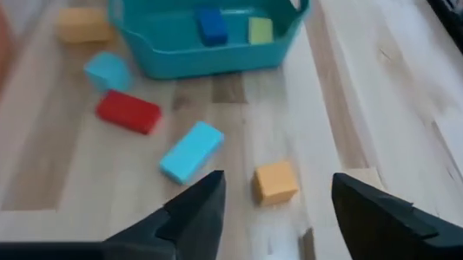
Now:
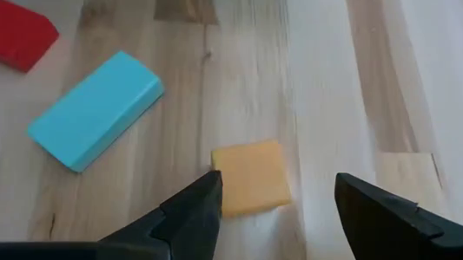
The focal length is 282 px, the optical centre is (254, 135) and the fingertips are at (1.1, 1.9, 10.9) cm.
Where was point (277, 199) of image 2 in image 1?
[291, 189]
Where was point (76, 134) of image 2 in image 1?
[184, 164]
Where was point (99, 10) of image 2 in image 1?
[181, 99]
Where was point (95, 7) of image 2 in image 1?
[179, 98]
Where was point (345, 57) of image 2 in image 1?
[321, 115]
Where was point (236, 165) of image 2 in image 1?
[268, 174]
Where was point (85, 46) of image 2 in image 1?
[176, 119]
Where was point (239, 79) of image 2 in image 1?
[262, 132]
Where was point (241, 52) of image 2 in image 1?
[262, 118]
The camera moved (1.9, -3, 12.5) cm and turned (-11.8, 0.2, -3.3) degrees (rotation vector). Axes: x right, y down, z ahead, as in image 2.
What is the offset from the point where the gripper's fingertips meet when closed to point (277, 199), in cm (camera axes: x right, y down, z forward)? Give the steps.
Match in image 1: (291, 189)
Lens distortion: small
With the camera's turn undone = (291, 189) rotated by (11.8, -0.2, 3.3) degrees = (288, 132)
Parallax in y = 132 - 199 = -67 px
Pixels from centre = 132 - 135 = -3 px
Depth = (focal length * move down - pixels from centre * move ahead) / parallax = (282 * (-3) - (-3) * 12.5) / (-67) = (-846 - (-37.5)) / (-67) = -808.5 / (-67) = 12.1 cm
Right of the camera = (x - centre x) * depth / focal length = (277 - 254) * 12.1 / 282 = 1.0 cm
Down from the camera = (y - centre y) * depth / focal length = (199 - 135) * 12.1 / 282 = 2.7 cm
From the fingertips = (right, down, depth) - fingertips = (1.0, 2.7, 12.1) - (1.1, 1.9, 10.9) = (-0.1, 0.8, 1.2) cm
Would the fingertips close on that exact spot? maybe
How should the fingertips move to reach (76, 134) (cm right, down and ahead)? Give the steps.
Match in image 1: (184, 164)
Lens distortion: small
With the camera's turn undone = (184, 164) rotated by (11.8, -0.2, 3.3) degrees = (183, 102)
Parallax in x = 183 - 76 = 107 px
Pixels from centre = 183 - 254 = -71 px
Depth = (focal length * move right - pixels from centre * move ahead) / parallax = (282 * 1.9 - (-71) * 12.5) / 107 = (535.8 - (-887.5)) / 107 = 1423.3 / 107 = 13.3 cm
Right of the camera = (x - centre x) * depth / focal length = (76 - 254) * 13.3 / 282 = -8.4 cm
Down from the camera = (y - centre y) * depth / focal length = (134 - 135) * 13.3 / 282 = 0.0 cm
From the fingertips = (right, down, depth) - fingertips = (-8.4, 0.0, 13.3) - (1.1, 1.9, 10.9) = (-9.5, -1.9, 2.4) cm
Would the fingertips close on that exact spot? no
